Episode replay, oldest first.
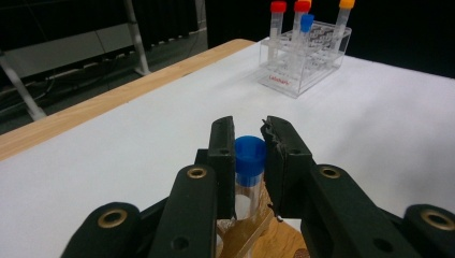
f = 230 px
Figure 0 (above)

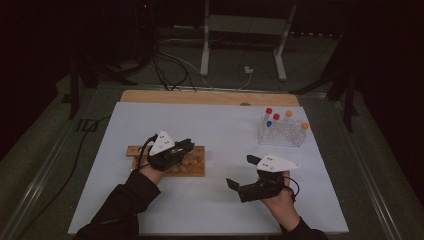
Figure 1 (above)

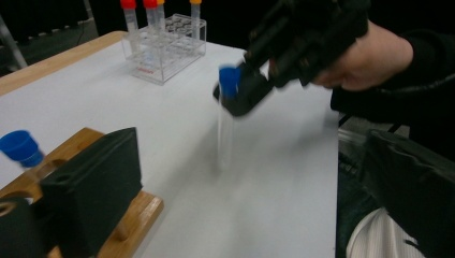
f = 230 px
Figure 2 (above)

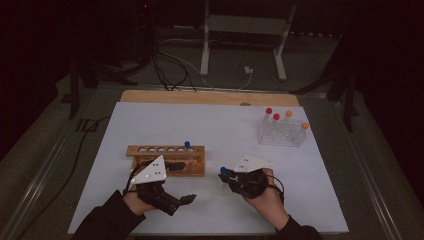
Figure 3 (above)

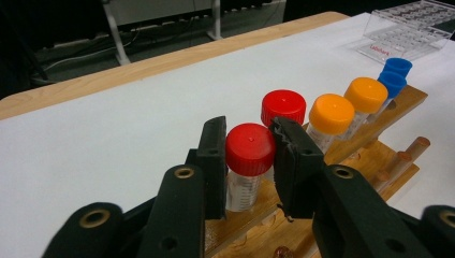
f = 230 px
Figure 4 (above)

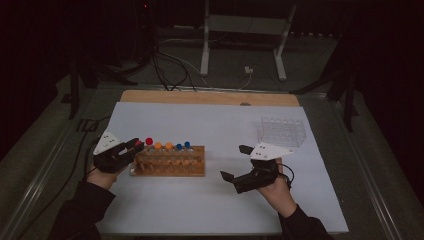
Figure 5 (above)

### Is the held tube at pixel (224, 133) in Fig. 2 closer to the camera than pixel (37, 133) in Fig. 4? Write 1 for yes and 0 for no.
1

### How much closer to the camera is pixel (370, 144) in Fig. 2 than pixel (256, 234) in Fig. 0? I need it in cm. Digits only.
2.0

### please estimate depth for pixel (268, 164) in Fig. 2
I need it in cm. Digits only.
29.3

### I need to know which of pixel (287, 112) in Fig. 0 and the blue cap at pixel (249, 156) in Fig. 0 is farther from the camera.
pixel (287, 112) in Fig. 0

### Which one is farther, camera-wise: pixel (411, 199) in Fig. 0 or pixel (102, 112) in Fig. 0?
pixel (102, 112) in Fig. 0

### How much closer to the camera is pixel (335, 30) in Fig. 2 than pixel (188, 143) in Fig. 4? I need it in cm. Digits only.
10.2

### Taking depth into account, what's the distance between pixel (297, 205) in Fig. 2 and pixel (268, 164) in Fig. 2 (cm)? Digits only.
6.1

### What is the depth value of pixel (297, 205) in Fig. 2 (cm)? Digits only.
25.2

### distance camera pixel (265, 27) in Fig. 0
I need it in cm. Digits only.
112.1

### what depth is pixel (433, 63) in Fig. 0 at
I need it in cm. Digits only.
66.5

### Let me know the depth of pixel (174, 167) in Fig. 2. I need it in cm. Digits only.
28.0

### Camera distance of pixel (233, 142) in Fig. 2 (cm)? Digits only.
31.9

